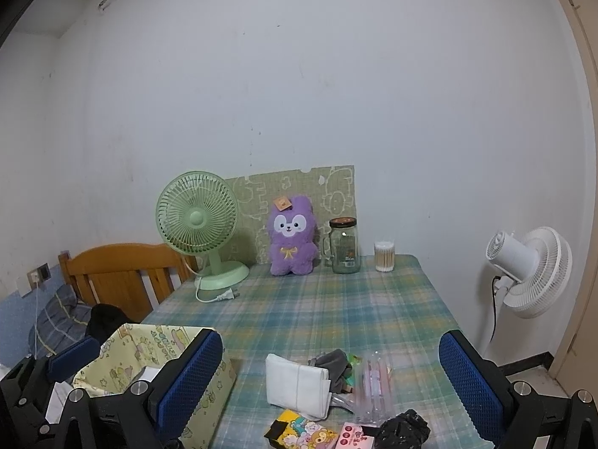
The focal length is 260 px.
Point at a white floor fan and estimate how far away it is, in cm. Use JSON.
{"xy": [534, 262], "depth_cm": 58.0}
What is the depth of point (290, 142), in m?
0.70
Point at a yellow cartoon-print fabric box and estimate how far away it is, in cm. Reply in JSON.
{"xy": [135, 347], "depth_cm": 33.7}
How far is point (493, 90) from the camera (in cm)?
60.1
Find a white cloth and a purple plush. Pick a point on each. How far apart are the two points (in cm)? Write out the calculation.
White cloth: pixel (295, 387), depth ≈ 28.6 cm
Purple plush: pixel (293, 251), depth ≈ 69.6 cm
Gap across the image ≈ 18.1 cm
Depth gap = 69.6 − 28.6 = 41.0 cm
Total distance = √(gap across the image² + depth gap²) = √(18.1² + 41.0²) = 44.8 cm
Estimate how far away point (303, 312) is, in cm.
53.7
